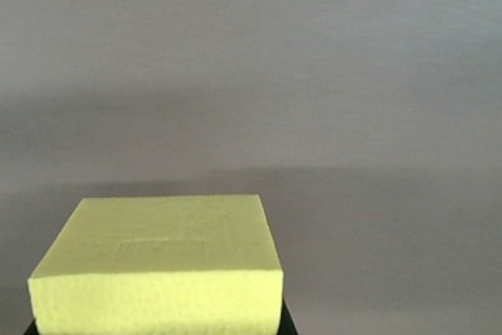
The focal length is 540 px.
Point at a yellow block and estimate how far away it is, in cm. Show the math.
Pixel: (156, 292)
Endpoints: (38, 323), (277, 323)
Size in pixels = 277 - 38 = 239 px
True size ≈ 5.7 cm
Distance from the camera = focal length · true size / size in pixels = 540 · 5.7 / 239 = 12.9 cm
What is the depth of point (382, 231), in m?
0.243
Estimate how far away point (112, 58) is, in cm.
24.3
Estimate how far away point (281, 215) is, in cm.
24.5
